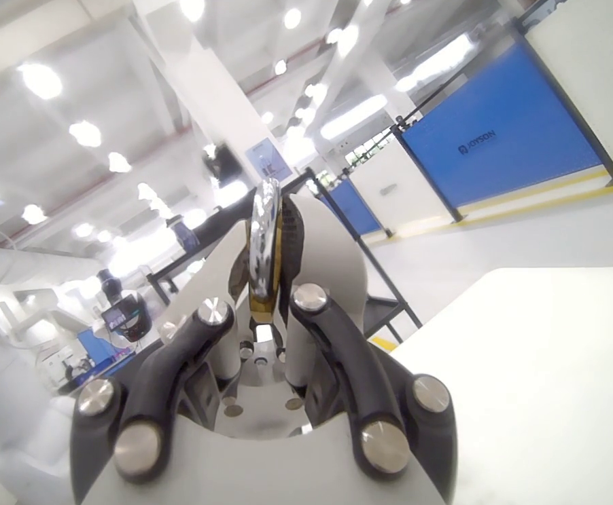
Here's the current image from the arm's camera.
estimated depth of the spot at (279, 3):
414.5 centimetres.
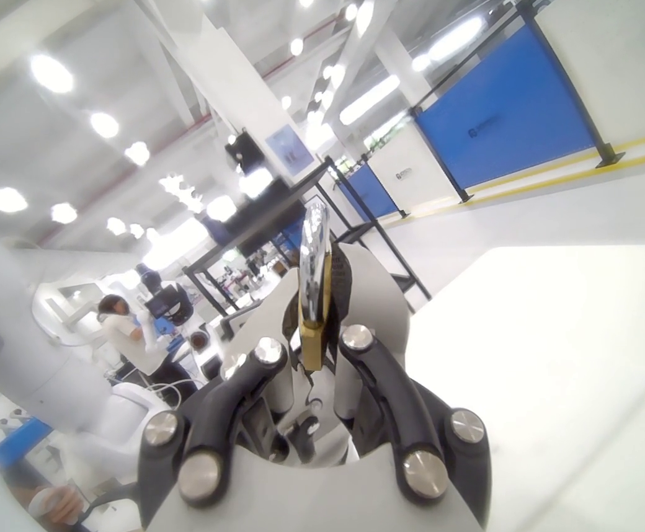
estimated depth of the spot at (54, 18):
247.9 centimetres.
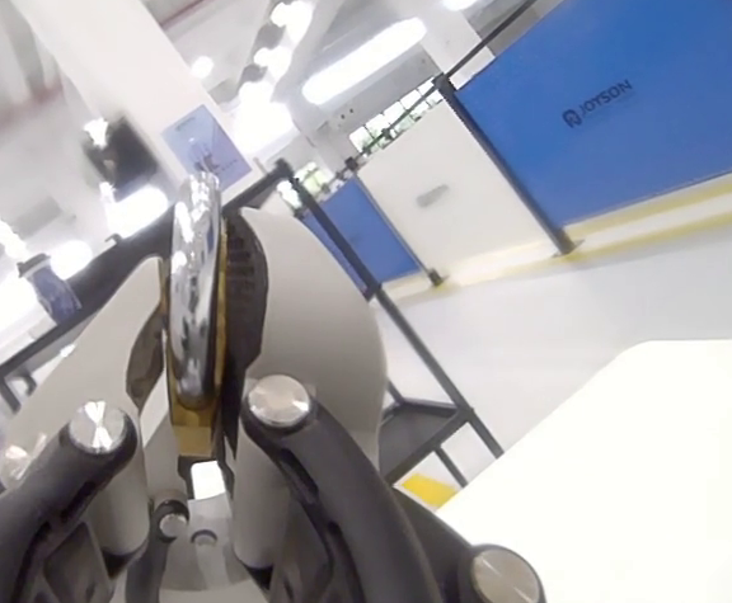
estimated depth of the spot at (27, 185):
509.8 centimetres.
